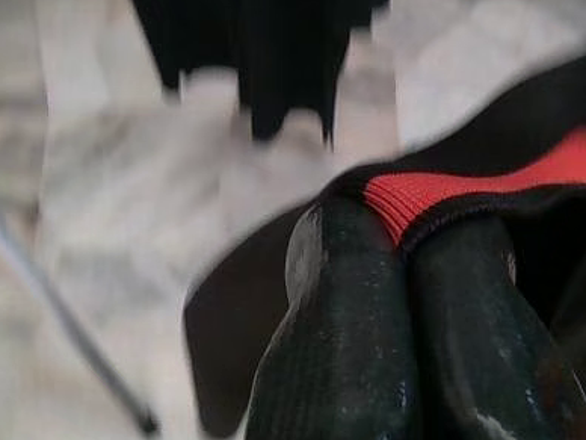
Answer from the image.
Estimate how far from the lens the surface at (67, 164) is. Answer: 1.105 m.
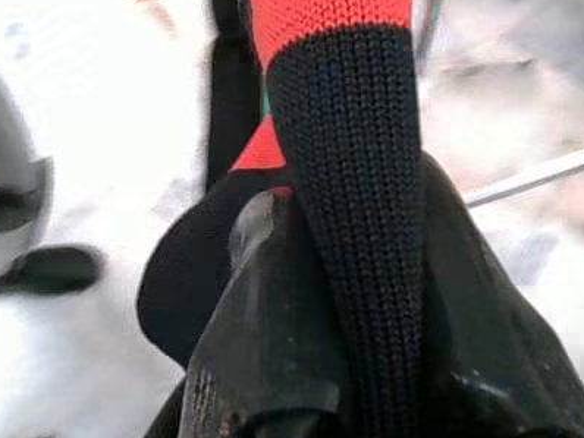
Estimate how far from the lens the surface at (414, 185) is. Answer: 0.061 m.
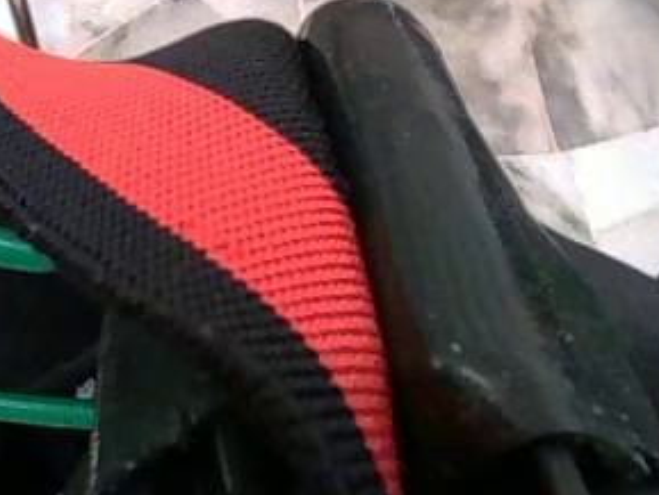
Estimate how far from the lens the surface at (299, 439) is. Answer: 0.065 m.
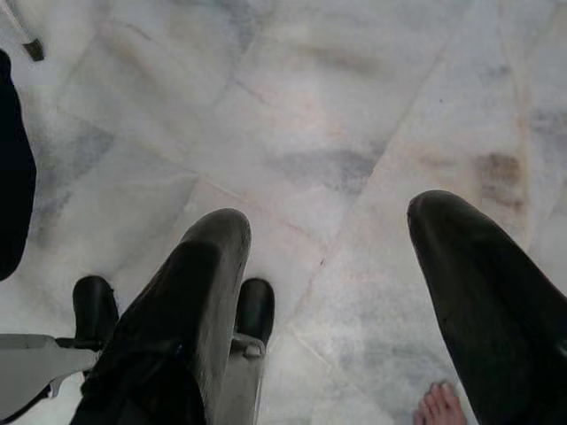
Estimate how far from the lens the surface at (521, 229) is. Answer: 0.666 m.
